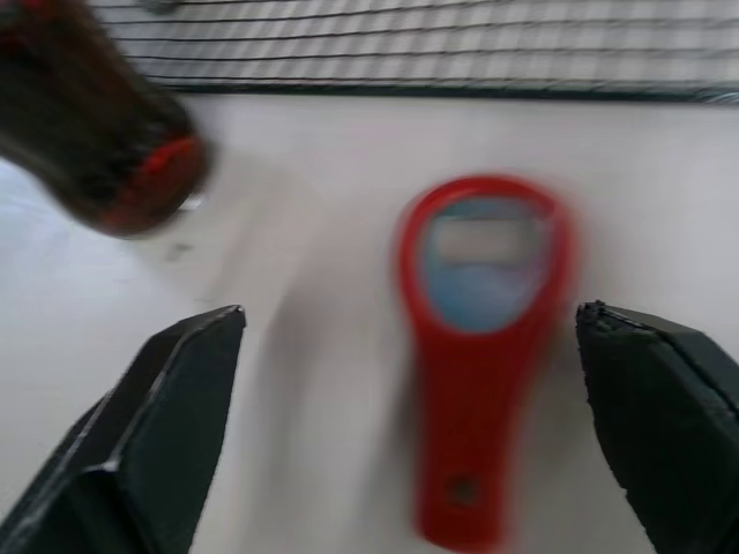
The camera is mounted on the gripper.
In this picture, how far from the camera is point (326, 293)? A rough figure will do. Tell me briefly.
Answer: Measured from the camera, point (326, 293) is 5 in away.
Which of the red bottle opener and point (357, 52) is at the greater distance from the camera? Answer in a sentence. It may not be in the frame, in which case answer "NOT_FOUND".
Answer: When the red bottle opener and point (357, 52) are compared by camera distance, the farther is point (357, 52).
How far away does point (385, 264) sit from the point where this was shot? A rough figure will do. Answer in a sentence.
Answer: From where the picture was taken, point (385, 264) is about 5 in away.
